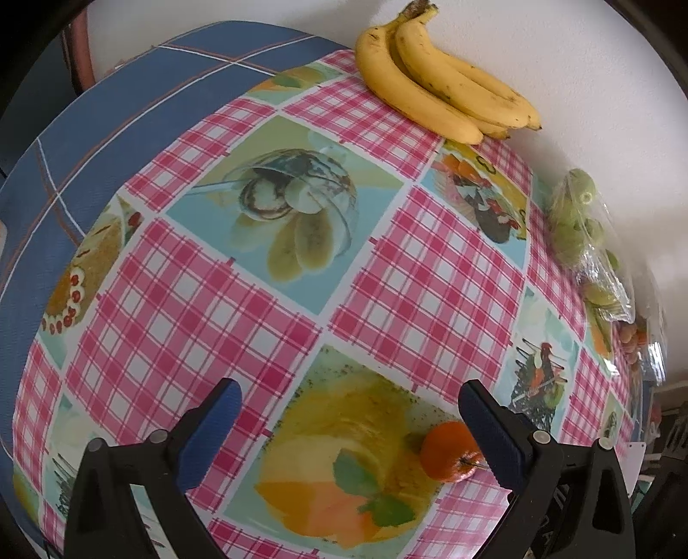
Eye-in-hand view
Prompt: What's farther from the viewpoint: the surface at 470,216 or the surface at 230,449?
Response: The surface at 470,216, it's more distant.

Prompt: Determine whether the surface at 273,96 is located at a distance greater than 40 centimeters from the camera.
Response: No.

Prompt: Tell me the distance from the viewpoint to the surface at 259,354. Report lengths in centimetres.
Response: 12.5 centimeters or so.

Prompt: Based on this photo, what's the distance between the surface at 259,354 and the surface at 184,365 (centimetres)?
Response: I get 4.2 centimeters.

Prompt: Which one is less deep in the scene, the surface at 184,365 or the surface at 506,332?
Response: The surface at 184,365 is in front.

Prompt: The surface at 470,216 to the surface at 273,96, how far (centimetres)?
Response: Just about 19.7 centimeters.

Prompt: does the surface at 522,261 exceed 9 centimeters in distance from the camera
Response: Yes.

